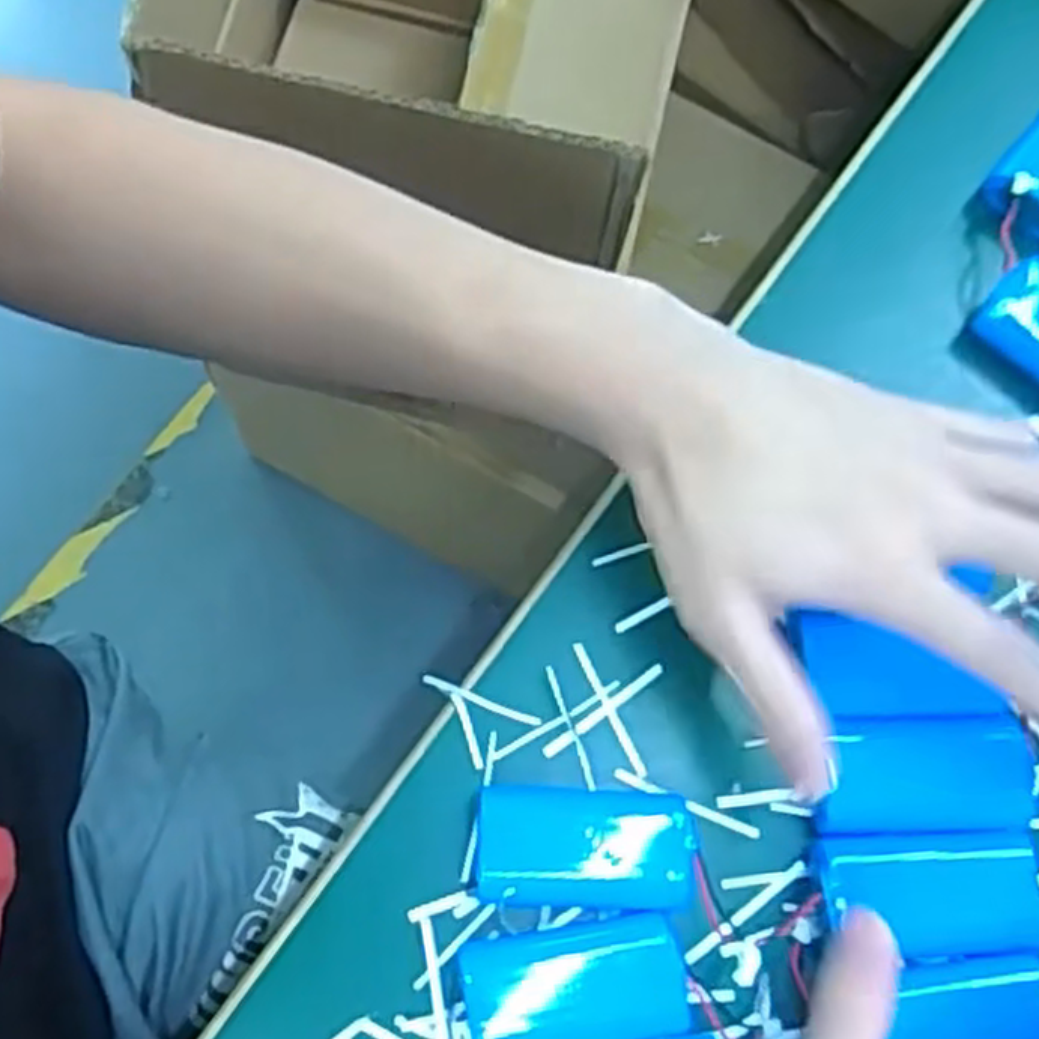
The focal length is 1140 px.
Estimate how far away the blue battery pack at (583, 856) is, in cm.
37.0
